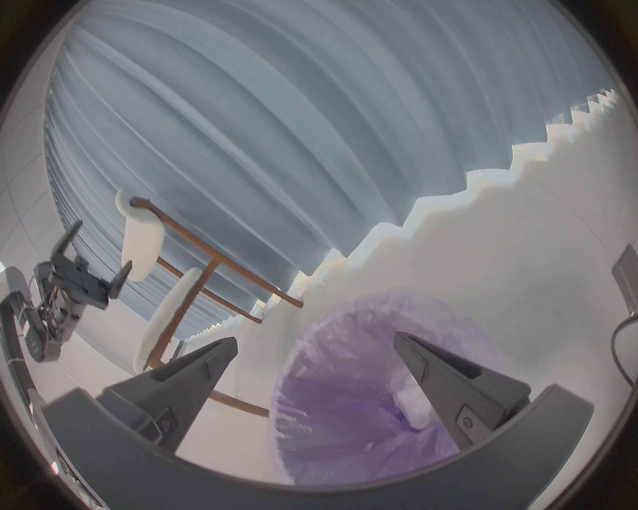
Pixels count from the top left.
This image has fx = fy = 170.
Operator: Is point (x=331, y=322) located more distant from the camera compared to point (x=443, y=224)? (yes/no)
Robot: No.
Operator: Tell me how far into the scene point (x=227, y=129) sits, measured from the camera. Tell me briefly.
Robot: Roughly 370 mm from the viewpoint.
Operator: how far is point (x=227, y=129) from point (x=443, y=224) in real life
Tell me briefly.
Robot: 673 mm
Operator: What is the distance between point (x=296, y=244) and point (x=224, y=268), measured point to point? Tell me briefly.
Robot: Just about 409 mm.
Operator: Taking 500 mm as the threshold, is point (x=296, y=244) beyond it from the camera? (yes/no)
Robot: Yes.
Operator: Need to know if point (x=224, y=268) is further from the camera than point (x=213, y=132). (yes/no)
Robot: Yes.
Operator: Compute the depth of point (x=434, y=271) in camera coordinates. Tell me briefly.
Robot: Roughly 387 mm.
